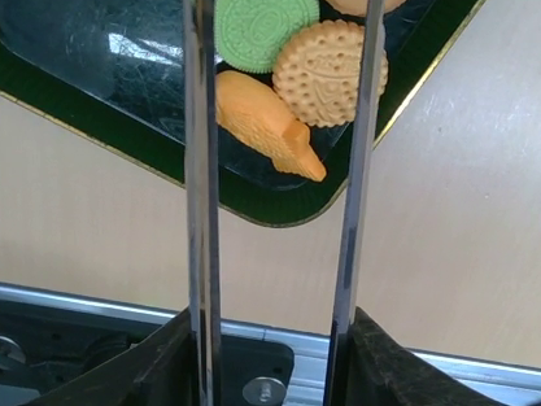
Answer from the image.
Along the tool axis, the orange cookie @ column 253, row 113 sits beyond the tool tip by 9.5 cm.
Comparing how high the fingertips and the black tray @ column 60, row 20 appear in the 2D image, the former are lower.
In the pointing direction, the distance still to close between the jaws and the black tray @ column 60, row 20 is 13.3 cm.
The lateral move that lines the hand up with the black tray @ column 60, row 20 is 9.4 cm left.
